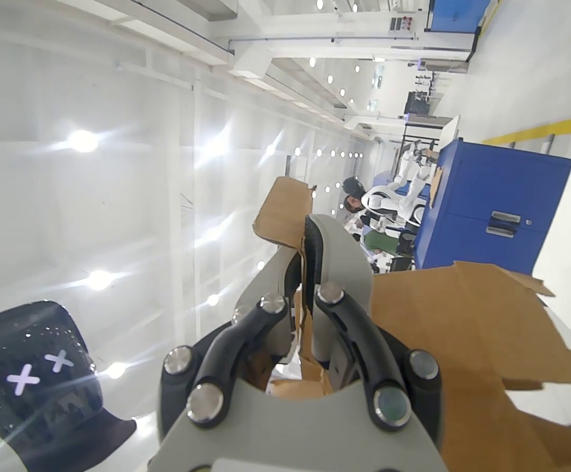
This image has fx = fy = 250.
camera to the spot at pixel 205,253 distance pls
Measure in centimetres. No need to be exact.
453 centimetres or so.
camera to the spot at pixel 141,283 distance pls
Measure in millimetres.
3824 millimetres.
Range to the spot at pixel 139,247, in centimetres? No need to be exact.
373 centimetres or so.
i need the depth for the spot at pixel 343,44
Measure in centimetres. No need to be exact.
The camera is 392 centimetres from the spot at pixel 343,44.
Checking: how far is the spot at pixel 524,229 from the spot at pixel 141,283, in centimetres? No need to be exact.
They're about 427 centimetres apart.
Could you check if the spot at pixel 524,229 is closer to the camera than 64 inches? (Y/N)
Y
